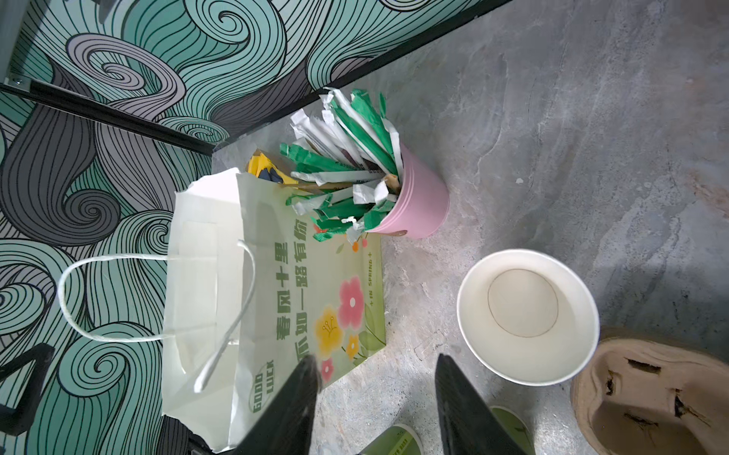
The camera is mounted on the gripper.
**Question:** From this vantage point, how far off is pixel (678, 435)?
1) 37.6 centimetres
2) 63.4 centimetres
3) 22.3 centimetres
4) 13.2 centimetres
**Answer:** 3)

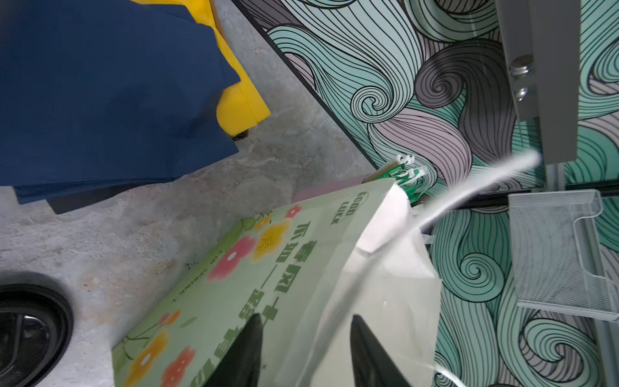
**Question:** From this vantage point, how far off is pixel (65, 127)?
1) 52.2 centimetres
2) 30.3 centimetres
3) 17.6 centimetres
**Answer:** 3)

